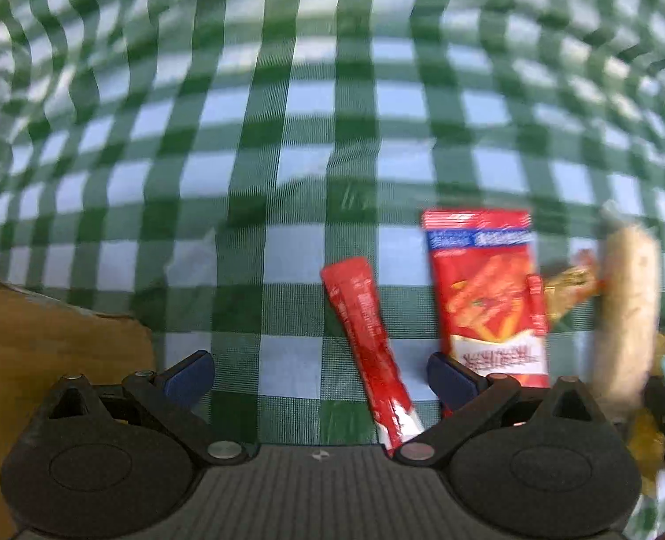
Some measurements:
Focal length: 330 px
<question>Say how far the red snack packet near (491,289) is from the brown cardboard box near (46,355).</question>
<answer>199 mm</answer>
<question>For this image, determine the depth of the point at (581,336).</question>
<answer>148 mm</answer>
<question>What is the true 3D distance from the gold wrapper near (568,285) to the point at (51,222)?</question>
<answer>359 mm</answer>
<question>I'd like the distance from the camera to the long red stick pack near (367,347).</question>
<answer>152 mm</answer>
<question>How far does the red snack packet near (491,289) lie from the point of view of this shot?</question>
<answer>152 mm</answer>
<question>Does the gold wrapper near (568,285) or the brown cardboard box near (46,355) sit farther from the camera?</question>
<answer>the gold wrapper</answer>
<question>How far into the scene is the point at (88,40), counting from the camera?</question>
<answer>200 mm</answer>
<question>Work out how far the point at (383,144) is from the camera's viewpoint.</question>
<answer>181 mm</answer>
